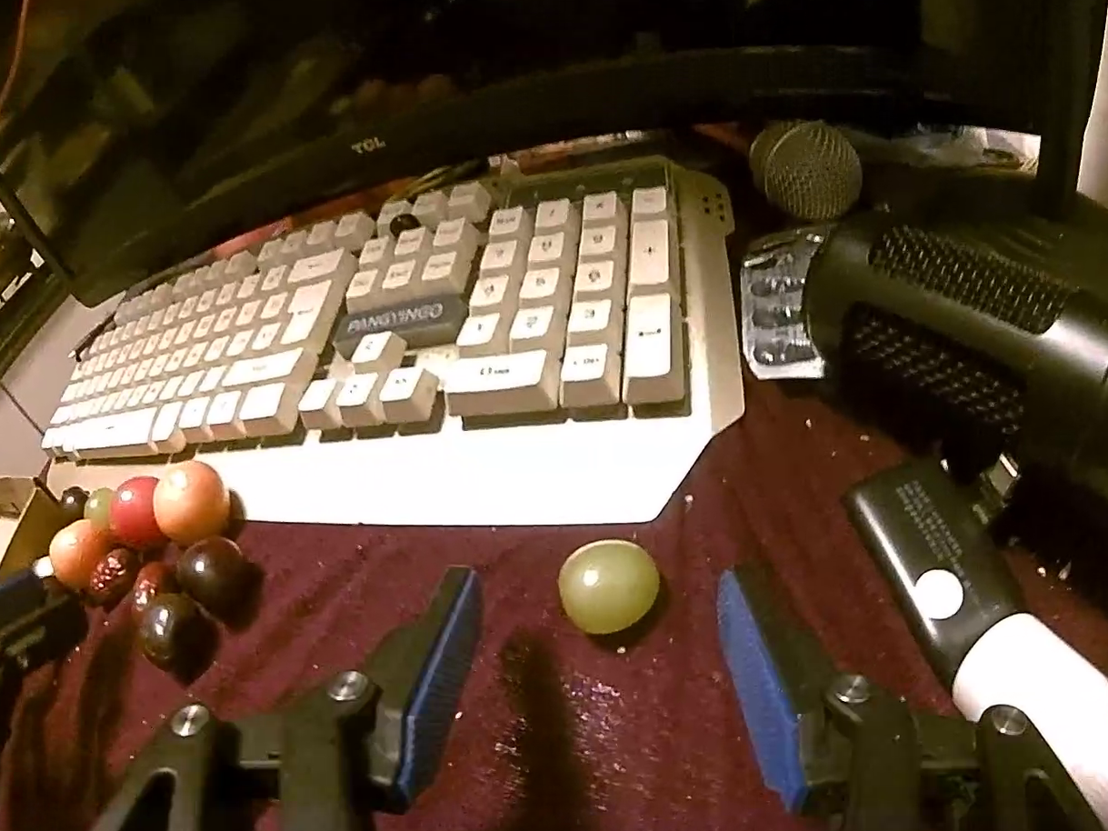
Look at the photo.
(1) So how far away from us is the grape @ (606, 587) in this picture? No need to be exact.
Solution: The grape @ (606, 587) appears at a camera distance of 12 cm.
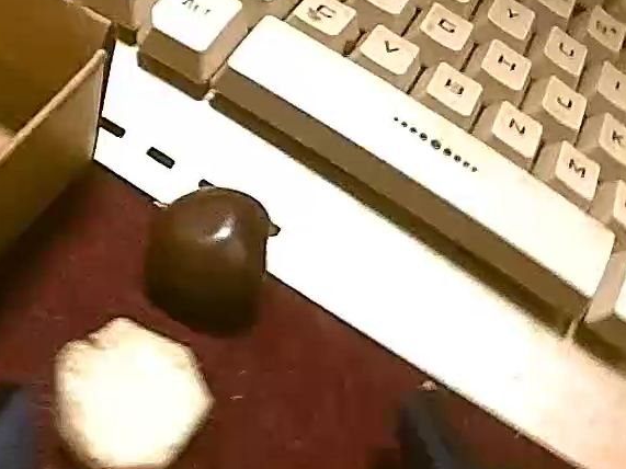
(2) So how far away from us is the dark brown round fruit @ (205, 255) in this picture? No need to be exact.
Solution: The dark brown round fruit @ (205, 255) appears at a camera distance of 13 cm.
